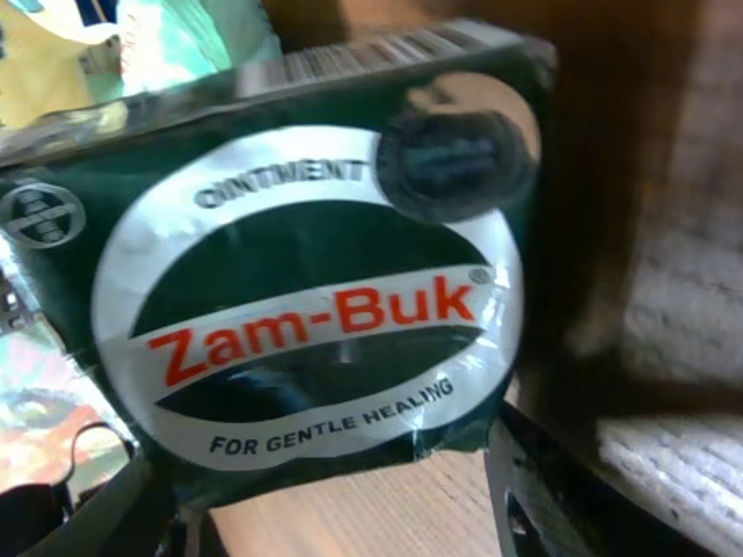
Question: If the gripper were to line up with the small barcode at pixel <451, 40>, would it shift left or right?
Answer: Right.

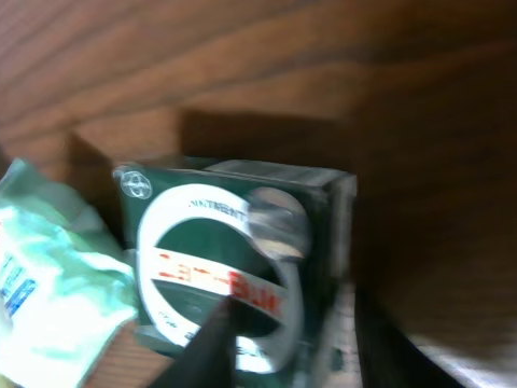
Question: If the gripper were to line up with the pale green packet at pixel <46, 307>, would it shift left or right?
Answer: Left.

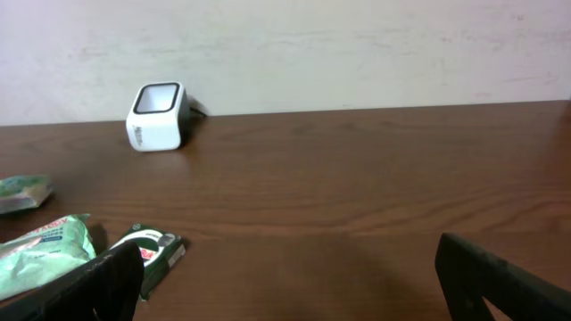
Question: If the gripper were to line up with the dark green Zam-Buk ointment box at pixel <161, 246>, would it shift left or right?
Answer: Left.

